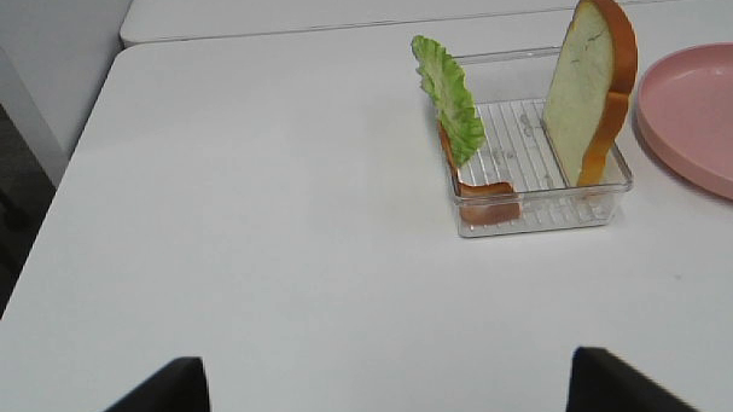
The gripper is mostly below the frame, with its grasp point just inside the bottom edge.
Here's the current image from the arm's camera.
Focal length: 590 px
Q: Does the end effector have to travel left to line up with the lettuce at x=441, y=75?
A: no
Q: From the tips of the fingers, how far forward along the approach axis is the lettuce at x=441, y=75?
A: about 395 millimetres
Q: In the robot's wrist image, does the tool tip move up or down to aim at the lettuce at x=441, y=75?
A: up
